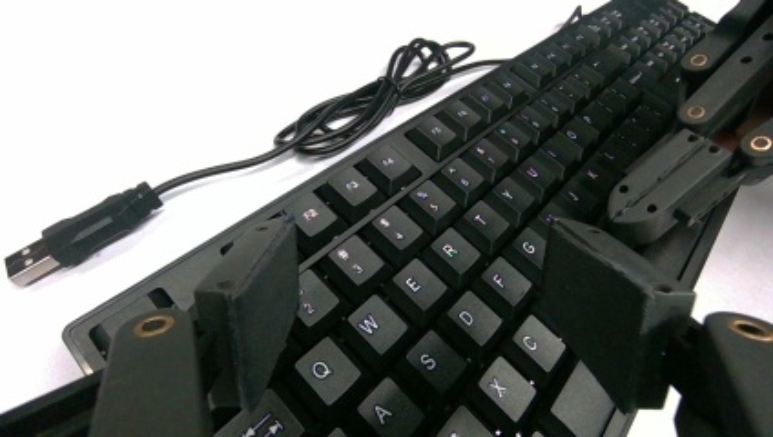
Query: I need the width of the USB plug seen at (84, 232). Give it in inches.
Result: 0.5 in
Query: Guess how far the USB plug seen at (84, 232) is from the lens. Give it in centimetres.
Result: 12.6 cm
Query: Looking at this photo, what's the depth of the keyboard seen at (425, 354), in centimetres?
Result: 11.3 cm
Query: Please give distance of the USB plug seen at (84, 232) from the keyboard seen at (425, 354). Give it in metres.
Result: 0.114 m
